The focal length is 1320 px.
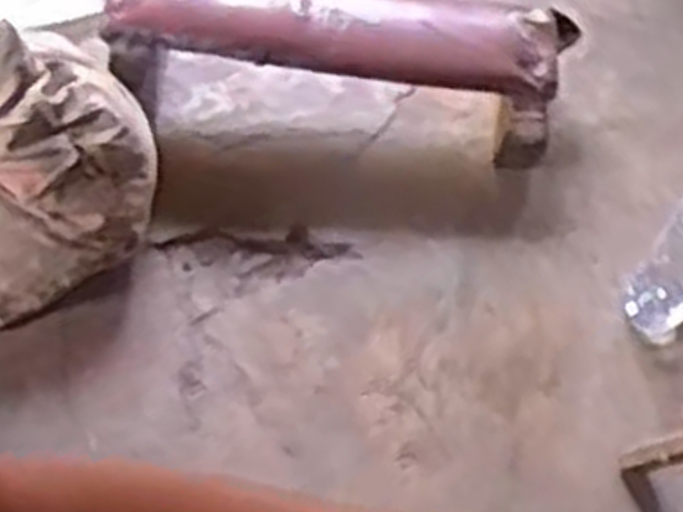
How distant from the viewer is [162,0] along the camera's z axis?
68.46 inches

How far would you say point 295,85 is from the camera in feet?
6.287

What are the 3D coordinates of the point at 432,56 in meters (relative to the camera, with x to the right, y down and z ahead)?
(0.125, -0.275, 1.823)

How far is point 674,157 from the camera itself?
206.2 centimetres

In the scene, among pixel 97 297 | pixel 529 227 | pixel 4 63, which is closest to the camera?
pixel 4 63

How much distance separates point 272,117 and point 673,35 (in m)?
0.738

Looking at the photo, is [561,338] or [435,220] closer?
[561,338]

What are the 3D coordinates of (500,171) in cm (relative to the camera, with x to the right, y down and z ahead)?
(23.0, -12.2, 191.3)

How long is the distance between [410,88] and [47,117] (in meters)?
0.562

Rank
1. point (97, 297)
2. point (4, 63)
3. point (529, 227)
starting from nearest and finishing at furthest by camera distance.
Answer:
point (4, 63), point (97, 297), point (529, 227)

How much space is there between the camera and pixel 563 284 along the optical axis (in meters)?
1.778

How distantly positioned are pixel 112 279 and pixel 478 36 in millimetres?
596

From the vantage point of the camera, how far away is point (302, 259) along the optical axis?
1.784 meters

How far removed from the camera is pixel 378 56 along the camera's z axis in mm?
1817

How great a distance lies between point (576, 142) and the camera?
6.310 feet

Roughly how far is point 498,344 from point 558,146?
339 mm

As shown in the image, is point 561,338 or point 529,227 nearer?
point 561,338

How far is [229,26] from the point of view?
1.788m

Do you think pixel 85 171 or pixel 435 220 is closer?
pixel 85 171

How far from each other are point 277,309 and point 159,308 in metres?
0.159

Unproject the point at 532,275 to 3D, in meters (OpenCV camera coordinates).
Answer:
(0.259, 0.027, 1.793)

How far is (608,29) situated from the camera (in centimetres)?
214.0

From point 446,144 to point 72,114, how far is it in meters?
0.574
